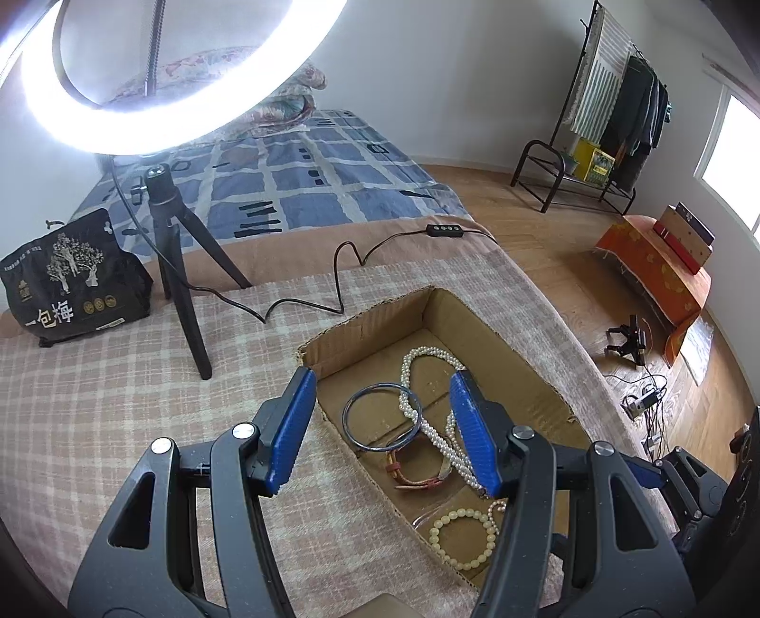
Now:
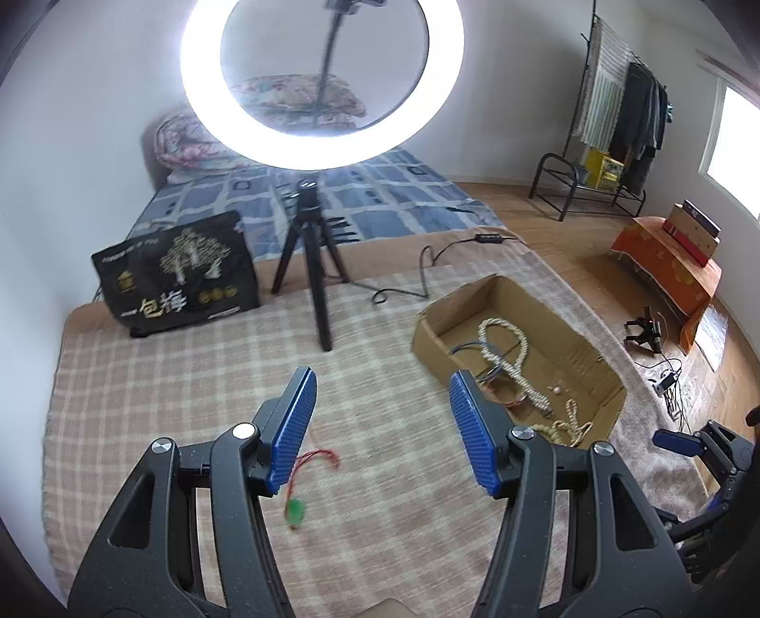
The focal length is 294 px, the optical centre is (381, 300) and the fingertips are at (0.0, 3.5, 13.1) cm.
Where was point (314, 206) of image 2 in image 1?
[166, 199]
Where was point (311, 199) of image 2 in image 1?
[163, 191]
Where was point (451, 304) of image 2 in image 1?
[359, 329]
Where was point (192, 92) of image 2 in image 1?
out of view
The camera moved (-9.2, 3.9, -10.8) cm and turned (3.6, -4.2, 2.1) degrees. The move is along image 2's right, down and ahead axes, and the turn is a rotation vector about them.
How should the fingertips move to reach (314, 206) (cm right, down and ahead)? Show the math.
Match in image 1: (166, 199)
Lens distortion: too large to triangulate
Estimated depth ≈ 30.8 cm
Right of the camera ≈ -7.4 cm
Down from the camera ≈ -10.5 cm
From the fingertips = (right, down, depth) - fingertips = (-7.4, -10.5, 30.8) - (0.0, 3.5, 13.1) = (-7.4, -14.0, 17.7) cm
Between the fingers? no
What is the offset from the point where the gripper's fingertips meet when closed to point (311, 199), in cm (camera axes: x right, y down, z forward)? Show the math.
Match in image 1: (163, 191)
Lens distortion: too large to triangulate
Estimated depth ≈ 30.2 cm
Right of the camera ≈ -7.6 cm
Down from the camera ≈ -11.0 cm
From the fingertips = (right, down, depth) - fingertips = (-7.6, -11.0, 30.2) - (0.0, 3.5, 13.1) = (-7.6, -14.5, 17.1) cm
Between the fingers? no
